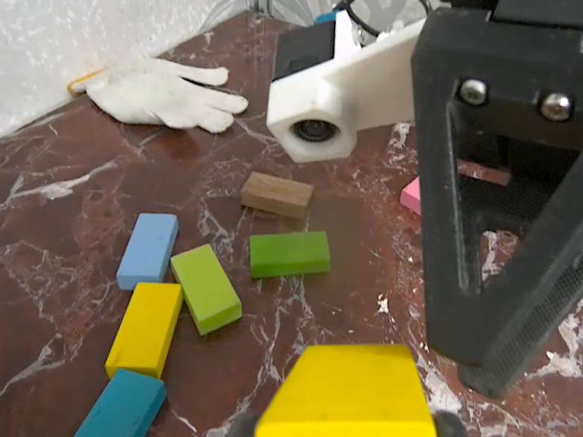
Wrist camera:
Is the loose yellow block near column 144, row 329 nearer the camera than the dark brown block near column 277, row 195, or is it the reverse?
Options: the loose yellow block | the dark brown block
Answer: the loose yellow block
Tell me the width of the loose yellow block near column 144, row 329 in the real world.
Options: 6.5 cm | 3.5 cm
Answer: 3.5 cm
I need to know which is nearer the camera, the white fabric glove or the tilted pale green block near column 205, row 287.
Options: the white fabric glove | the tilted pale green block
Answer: the tilted pale green block
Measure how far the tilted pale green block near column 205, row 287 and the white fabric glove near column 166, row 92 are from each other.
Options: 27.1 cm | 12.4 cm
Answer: 27.1 cm
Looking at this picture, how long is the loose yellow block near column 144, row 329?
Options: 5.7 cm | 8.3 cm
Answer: 5.7 cm
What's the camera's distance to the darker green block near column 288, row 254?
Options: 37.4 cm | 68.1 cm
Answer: 37.4 cm
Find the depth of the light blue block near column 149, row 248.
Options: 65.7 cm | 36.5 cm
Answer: 36.5 cm
